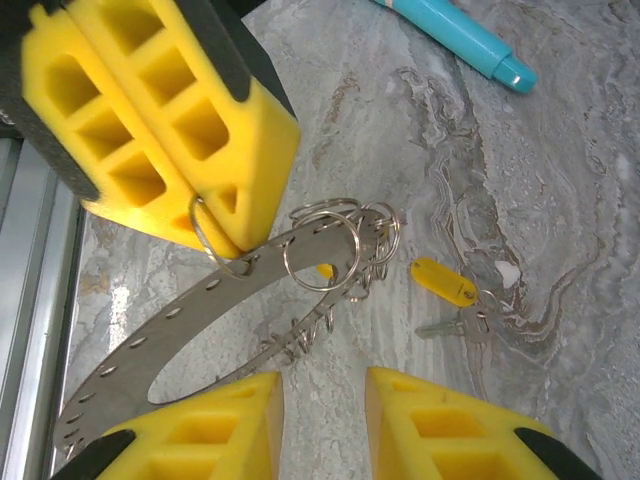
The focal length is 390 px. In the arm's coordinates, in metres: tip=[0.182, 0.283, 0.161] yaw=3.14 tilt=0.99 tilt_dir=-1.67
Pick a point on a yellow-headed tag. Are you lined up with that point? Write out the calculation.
Yellow-headed tag: pixel (430, 274)
Where the gripper would land if lowered vertically: (288, 438)
Error right in the image ≈ 0.096 m
Error up in the image ≈ 0.101 m
Image right, in the arm's axes = (cos(yaw), sin(yaw)) = (cos(3.14), sin(3.14)) = (-1.000, 0.002)
Image up, in the arm's axes = (-sin(yaw), cos(yaw)) = (-0.002, -1.000)
Move = error right · image right + error up · image up = 0.096 · (-1.000, 0.002) + 0.101 · (-0.002, -1.000) = (-0.096, -0.101) m
New position = tip + move = (0.182, 0.283) + (-0.096, -0.101) = (0.086, 0.182) m
Length of the move = √((-0.096)² + (-0.101)²) = 0.139 m
Lined up (within 0.02 m)? 0.139 ≥ 0.02, so no
